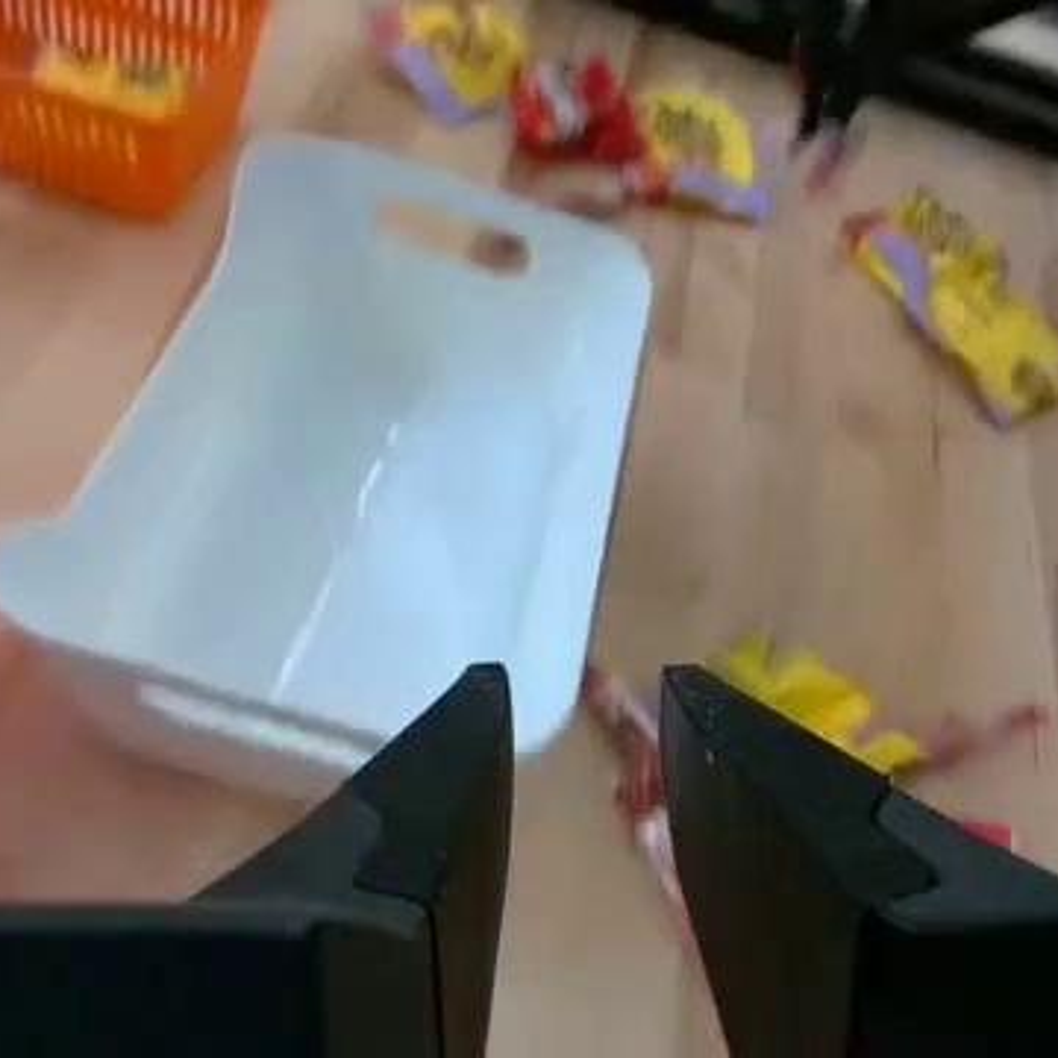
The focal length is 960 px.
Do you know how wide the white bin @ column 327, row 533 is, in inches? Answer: 5.6 inches
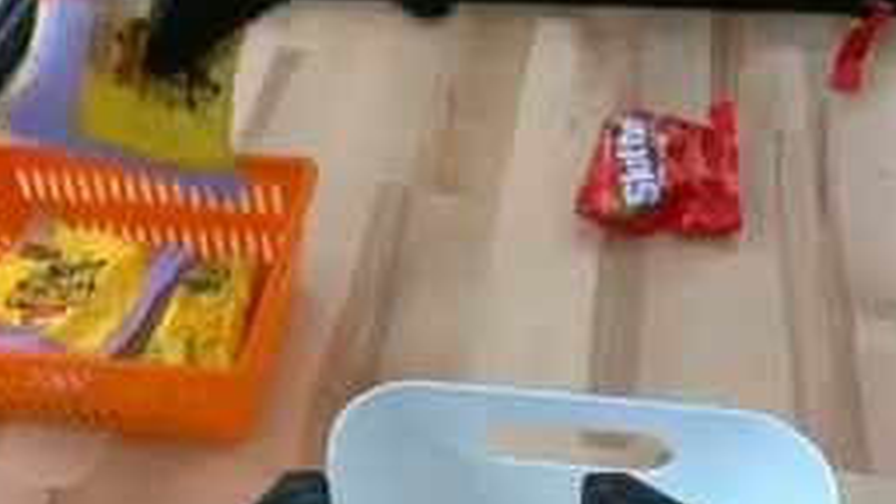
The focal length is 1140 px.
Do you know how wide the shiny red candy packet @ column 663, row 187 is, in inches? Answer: 2.4 inches
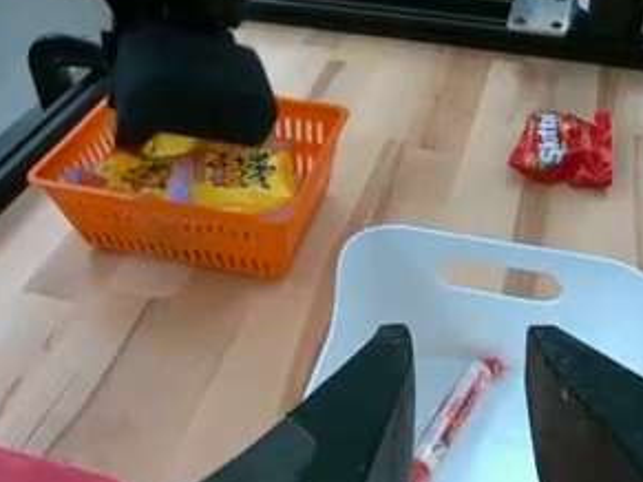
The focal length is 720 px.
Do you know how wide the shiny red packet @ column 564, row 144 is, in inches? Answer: 2.6 inches
